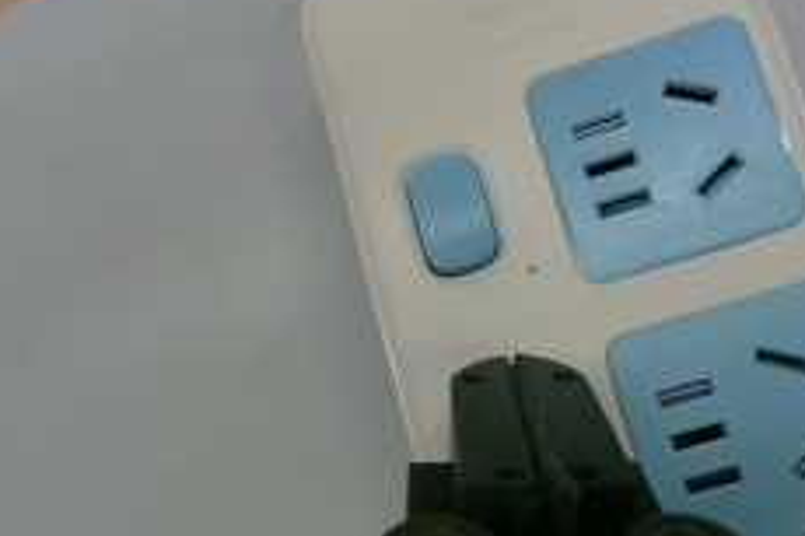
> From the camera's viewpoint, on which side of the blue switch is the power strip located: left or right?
right
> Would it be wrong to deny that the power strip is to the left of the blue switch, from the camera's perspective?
no
